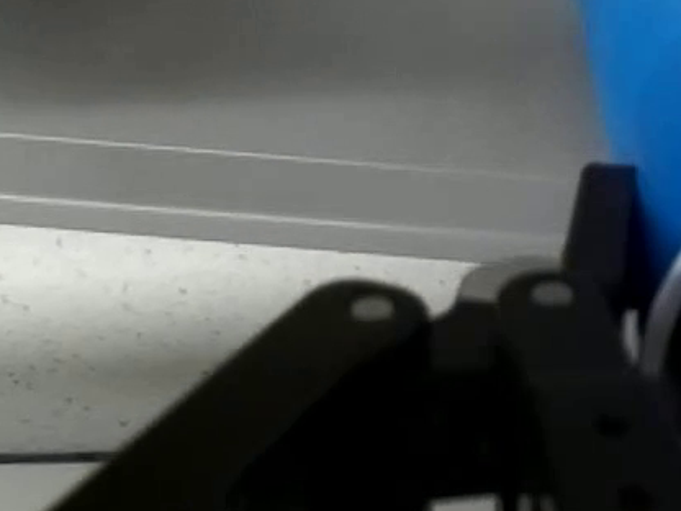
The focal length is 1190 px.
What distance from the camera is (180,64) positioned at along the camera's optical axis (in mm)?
315

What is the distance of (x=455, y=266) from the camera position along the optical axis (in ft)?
1.163

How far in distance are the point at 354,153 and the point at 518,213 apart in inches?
1.90

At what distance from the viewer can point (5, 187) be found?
337 mm

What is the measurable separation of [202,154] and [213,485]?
0.241 meters

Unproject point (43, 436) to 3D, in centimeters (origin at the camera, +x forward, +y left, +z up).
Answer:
(43.5, 10.3, -6.2)

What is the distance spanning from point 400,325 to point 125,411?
314 mm

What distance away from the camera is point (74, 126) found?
334mm

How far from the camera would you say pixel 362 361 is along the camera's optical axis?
11.5 cm

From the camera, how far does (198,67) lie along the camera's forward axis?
12.40 inches

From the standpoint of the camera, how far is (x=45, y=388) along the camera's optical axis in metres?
0.418

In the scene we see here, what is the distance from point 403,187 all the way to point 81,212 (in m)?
0.090

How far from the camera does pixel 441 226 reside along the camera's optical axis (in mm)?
331

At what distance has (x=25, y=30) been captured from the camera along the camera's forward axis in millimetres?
313

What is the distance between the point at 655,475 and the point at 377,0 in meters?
0.218

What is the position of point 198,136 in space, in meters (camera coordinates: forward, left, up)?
(0.331, 0.039, 0.033)

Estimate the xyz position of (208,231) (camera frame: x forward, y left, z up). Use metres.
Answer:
(0.336, 0.036, 0.007)

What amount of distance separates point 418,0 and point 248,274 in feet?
0.372
